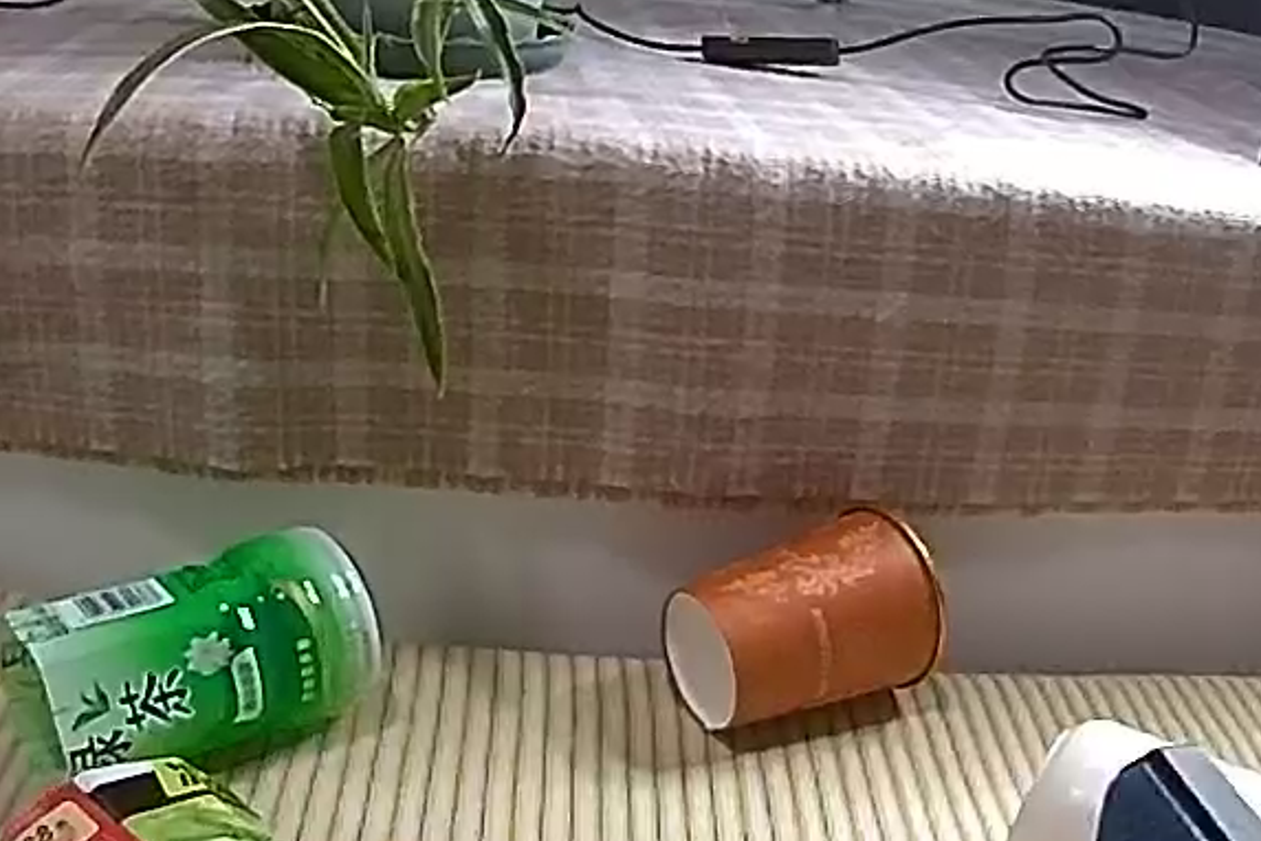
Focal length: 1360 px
> I'm about to grab the orange paper cup at (832, 617). How wide is it?
5.8 cm.
> What's the depth to the white cup at (1053, 835)?
34.3 cm.
> Please tell me how long the orange paper cup at (832, 617) is.
9.9 cm.
> How far is the green can at (234, 657) away from the white cup at (1053, 835)?
25.0 cm.
